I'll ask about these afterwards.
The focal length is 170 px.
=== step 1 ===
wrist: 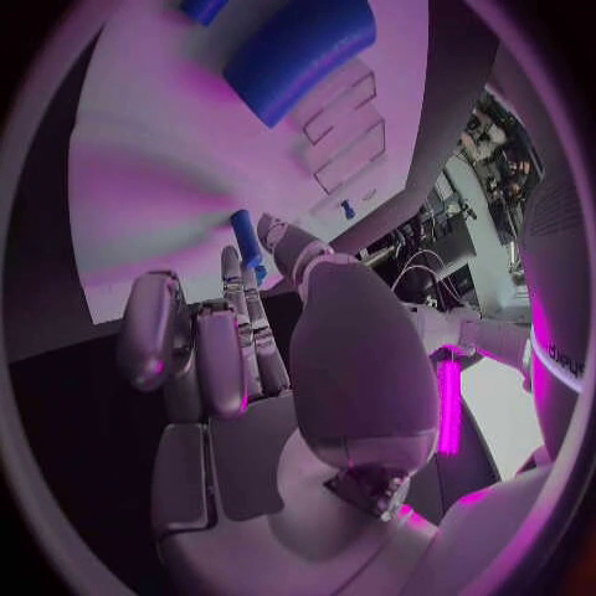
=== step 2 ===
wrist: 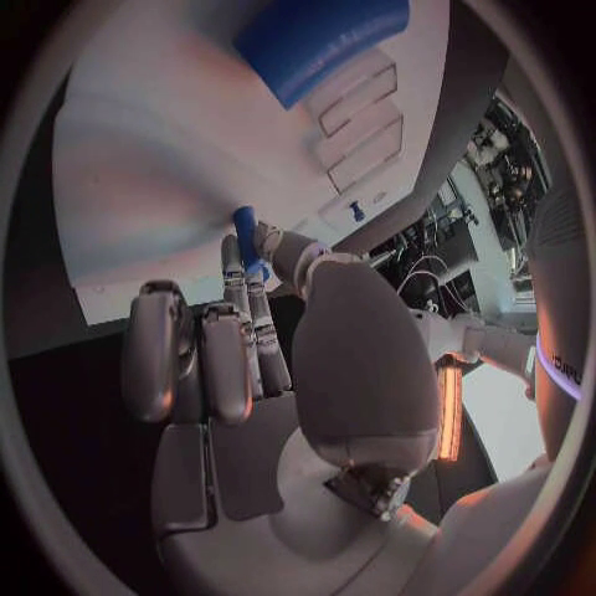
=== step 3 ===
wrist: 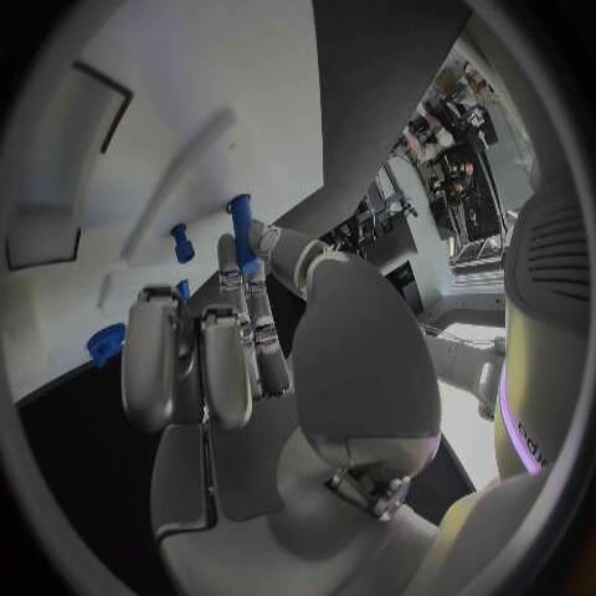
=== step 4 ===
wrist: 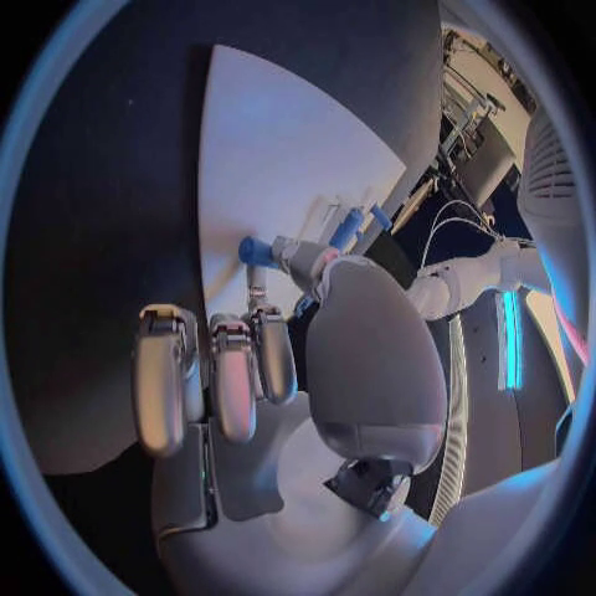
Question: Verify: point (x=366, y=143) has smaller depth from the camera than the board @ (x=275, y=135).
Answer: no

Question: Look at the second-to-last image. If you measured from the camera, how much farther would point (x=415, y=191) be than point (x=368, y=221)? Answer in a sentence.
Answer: That's about 33.9 inches.

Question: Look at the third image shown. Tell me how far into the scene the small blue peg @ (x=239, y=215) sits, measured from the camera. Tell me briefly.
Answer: Somewhere near 4.4 inches.

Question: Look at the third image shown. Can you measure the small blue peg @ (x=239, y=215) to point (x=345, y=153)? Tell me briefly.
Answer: Roughly 5.4 inches in a straight line.

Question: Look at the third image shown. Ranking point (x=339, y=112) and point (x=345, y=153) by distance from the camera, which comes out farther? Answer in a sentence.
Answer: Point (x=345, y=153) is farther.

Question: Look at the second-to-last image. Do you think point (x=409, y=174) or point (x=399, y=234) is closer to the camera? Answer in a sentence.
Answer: It looks like point (x=399, y=234) is nearer.

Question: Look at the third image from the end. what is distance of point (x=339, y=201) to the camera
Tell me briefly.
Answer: Depth: 7.0 inches.

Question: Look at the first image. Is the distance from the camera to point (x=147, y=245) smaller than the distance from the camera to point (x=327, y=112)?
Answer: no

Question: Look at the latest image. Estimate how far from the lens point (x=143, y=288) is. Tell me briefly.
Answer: Somewhere near 3.1 inches.

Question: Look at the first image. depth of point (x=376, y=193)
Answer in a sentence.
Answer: It's 8.9 inches away.

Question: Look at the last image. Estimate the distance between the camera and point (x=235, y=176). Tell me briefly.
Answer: Around 3.0 inches.

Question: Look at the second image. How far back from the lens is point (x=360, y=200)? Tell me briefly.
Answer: Estimated at 7.6 inches.

